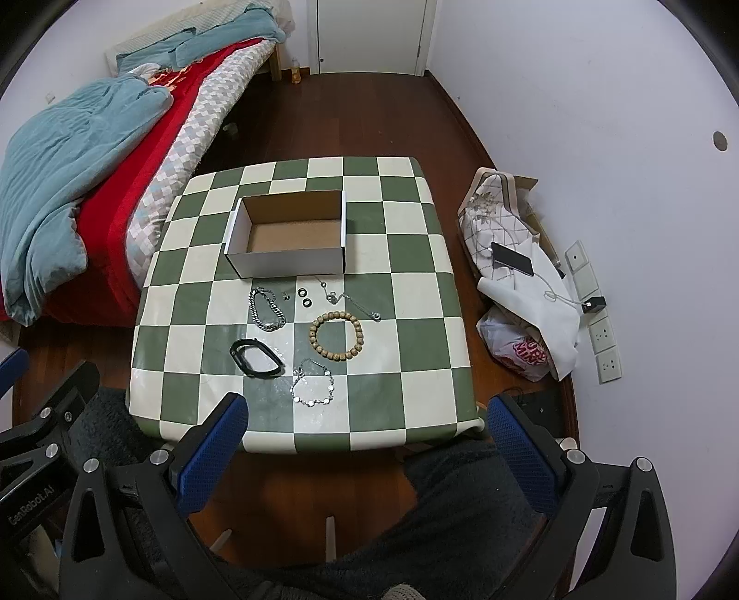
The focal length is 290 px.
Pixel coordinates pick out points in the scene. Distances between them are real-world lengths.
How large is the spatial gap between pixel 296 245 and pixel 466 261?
73.6 centimetres

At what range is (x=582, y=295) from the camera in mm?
701

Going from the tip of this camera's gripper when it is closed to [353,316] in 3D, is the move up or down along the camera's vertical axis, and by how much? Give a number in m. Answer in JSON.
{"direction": "up", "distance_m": 0.032}

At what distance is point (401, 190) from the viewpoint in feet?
1.73

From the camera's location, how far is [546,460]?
63 millimetres

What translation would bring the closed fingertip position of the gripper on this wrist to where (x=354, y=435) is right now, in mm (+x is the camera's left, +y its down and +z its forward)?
(20, 126, 225)

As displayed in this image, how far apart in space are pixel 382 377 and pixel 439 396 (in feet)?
0.28

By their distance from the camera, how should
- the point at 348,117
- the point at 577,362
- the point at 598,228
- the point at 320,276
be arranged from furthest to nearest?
the point at 348,117 > the point at 577,362 > the point at 598,228 > the point at 320,276

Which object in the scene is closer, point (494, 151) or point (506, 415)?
point (506, 415)

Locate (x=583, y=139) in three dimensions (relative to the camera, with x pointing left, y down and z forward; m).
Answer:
(-0.662, -0.535, 0.557)

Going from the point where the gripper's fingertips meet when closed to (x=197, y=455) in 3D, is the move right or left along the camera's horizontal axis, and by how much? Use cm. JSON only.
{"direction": "left", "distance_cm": 5.1}

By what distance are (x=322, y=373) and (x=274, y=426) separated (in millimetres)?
101

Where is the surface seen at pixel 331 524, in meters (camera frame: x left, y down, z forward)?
(0.092, 0.539, 0.579)

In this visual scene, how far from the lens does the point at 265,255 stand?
1.260 ft

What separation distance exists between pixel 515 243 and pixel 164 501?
0.97 metres

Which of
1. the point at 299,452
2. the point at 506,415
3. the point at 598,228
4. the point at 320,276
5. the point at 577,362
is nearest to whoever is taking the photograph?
the point at 506,415

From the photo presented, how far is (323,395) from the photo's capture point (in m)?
0.37

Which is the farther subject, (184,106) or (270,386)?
(184,106)

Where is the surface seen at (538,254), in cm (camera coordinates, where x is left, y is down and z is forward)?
(-55.7, -19.6, 79.9)

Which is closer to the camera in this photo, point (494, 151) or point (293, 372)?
point (293, 372)

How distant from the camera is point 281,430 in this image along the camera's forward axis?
1.150 feet

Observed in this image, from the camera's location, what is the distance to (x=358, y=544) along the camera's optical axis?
0.62 metres

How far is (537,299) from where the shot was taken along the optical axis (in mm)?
678

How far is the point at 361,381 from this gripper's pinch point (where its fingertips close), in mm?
262

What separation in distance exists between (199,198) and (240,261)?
27.4 centimetres

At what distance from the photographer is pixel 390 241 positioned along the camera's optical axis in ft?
1.56

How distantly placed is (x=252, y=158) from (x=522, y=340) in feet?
4.59
